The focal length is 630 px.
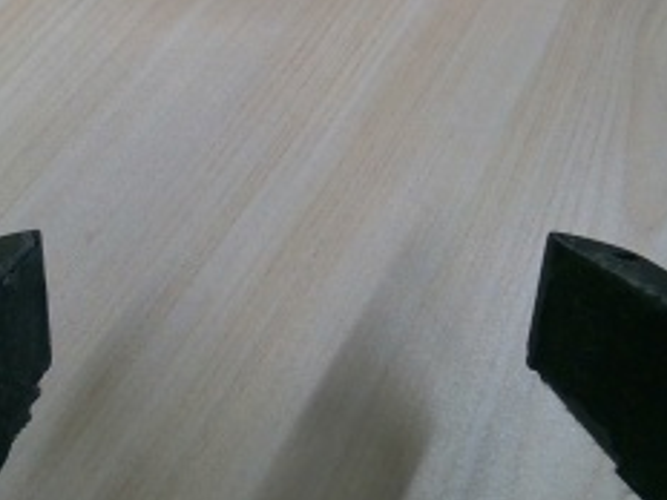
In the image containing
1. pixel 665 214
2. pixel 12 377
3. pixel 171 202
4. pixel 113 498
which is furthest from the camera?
pixel 665 214

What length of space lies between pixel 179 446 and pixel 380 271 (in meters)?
0.05

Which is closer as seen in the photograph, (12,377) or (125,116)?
(12,377)

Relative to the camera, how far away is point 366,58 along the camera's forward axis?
0.16 m

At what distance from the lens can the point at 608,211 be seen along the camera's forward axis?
0.15 meters

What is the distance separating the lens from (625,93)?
6.71 inches

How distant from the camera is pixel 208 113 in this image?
140 mm

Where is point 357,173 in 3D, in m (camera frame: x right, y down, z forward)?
(0.005, -0.017, 0.143)

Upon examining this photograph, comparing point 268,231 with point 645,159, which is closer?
point 268,231

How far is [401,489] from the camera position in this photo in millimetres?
119

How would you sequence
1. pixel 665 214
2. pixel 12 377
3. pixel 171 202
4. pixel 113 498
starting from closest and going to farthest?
pixel 12 377
pixel 113 498
pixel 171 202
pixel 665 214

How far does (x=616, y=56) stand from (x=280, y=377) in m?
0.13

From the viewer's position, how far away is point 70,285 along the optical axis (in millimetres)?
118

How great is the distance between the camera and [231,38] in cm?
15.0

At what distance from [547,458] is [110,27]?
0.13 metres

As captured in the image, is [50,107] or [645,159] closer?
[50,107]

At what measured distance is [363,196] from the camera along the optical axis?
0.464 feet

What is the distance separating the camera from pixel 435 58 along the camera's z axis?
6.36 inches

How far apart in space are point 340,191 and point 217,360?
4.7 centimetres

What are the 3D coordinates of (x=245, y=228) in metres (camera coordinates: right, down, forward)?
(-0.019, -0.005, 0.132)

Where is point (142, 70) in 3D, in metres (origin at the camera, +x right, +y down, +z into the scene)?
(-0.045, -0.042, 0.141)

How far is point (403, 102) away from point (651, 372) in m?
0.09

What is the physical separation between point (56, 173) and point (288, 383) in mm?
66
